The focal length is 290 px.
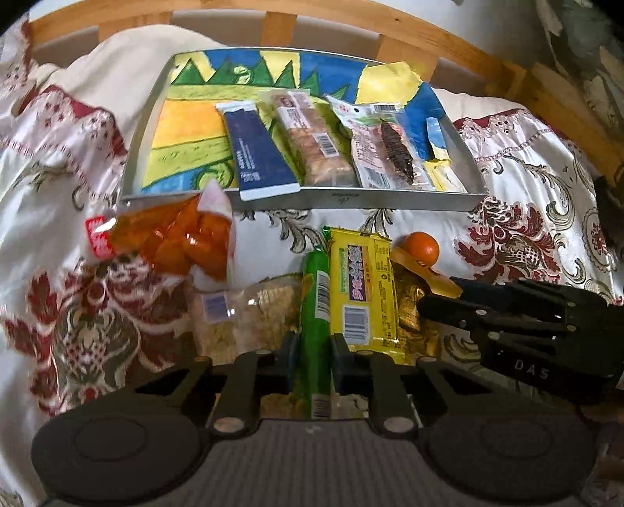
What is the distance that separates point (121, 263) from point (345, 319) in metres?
0.17

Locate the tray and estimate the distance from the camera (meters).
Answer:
[343, 201], 0.236 meters

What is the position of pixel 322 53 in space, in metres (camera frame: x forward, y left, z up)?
(0.310, -0.010, 0.295)

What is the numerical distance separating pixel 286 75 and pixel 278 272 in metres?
0.28

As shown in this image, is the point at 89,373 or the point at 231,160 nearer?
the point at 89,373

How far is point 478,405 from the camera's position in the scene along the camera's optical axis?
60mm

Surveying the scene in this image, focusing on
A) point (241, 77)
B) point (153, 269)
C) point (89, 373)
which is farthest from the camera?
point (241, 77)

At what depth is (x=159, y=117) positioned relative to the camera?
0.25 m

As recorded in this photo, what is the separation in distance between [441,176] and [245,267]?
237 millimetres

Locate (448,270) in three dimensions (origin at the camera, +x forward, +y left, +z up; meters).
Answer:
(0.238, -0.119, 0.001)

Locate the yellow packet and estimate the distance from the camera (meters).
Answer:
[363, 289], 0.194 meters

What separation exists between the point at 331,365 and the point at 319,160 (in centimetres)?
16.6

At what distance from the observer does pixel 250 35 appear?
0.31 m

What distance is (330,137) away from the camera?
242mm

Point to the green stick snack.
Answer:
(315, 312)

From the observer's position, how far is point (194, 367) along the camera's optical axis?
0.09m

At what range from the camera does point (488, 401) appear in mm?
61

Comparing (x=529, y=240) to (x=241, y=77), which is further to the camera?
(x=241, y=77)

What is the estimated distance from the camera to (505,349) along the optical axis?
0.391 ft

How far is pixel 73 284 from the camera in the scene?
0.14 metres
